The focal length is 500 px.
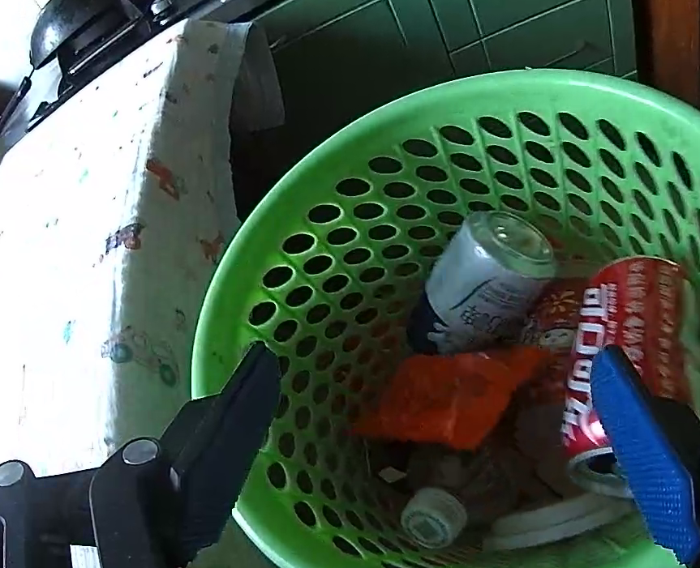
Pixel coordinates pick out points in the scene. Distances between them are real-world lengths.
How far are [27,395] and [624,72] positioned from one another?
1059 millimetres

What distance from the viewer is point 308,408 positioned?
0.905ft

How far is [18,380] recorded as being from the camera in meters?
0.271

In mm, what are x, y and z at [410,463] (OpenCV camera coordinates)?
(32, 104, 276)

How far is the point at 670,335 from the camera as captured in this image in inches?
7.38

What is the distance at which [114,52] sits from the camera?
2.412ft

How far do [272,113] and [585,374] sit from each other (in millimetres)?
644

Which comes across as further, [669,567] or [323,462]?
[323,462]

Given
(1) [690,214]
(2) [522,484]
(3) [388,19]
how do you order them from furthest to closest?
1. (3) [388,19]
2. (2) [522,484]
3. (1) [690,214]

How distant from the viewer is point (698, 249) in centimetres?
20.9

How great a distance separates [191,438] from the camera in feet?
0.278

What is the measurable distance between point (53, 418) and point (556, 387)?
271 mm

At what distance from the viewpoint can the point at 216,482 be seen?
0.083 m

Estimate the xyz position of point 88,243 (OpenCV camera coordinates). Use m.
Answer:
(-0.186, -0.023, 0.318)

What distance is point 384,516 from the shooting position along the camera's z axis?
24.8cm

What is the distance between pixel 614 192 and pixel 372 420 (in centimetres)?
19.4

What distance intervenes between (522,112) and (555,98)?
23 mm

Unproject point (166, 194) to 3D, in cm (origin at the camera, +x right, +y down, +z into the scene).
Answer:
(-13.8, -6.2, 35.0)

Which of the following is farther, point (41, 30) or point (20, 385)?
point (41, 30)

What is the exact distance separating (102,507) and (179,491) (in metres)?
0.014

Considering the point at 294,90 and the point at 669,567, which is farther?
the point at 294,90

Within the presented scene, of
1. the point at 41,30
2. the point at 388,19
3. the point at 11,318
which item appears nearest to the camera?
the point at 11,318

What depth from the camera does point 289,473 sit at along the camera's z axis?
21.8 cm
